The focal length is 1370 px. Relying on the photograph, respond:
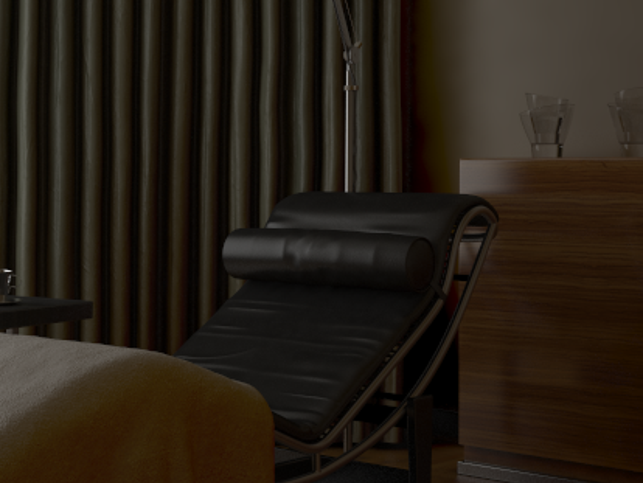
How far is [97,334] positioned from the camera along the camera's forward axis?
13.9 feet

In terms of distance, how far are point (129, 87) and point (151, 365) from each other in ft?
6.31

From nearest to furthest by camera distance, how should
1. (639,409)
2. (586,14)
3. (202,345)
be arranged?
(202,345) < (639,409) < (586,14)

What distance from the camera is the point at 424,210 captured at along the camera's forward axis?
11.0 ft

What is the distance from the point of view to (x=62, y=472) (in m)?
2.29

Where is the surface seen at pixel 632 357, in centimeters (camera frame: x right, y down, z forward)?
(80, 30, 367)

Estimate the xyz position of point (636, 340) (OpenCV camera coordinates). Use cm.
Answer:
(81, 25, 367)

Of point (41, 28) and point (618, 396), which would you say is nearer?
point (618, 396)

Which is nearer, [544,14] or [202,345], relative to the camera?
[202,345]

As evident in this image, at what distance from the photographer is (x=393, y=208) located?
3.42 m

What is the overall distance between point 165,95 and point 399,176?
79 cm

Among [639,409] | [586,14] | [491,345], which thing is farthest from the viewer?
[586,14]

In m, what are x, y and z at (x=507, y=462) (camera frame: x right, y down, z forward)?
(0.51, 0.61, 3.94)

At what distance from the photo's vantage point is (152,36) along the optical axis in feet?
13.9

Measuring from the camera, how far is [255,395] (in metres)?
2.72

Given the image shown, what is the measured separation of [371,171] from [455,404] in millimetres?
807

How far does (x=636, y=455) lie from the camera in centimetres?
368

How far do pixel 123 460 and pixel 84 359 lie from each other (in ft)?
0.63

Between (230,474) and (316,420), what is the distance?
14.0 inches

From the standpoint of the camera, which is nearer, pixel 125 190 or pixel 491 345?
pixel 491 345

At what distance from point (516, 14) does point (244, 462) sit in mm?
2164

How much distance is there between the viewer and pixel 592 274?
3734 mm

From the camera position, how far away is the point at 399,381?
14.2 ft
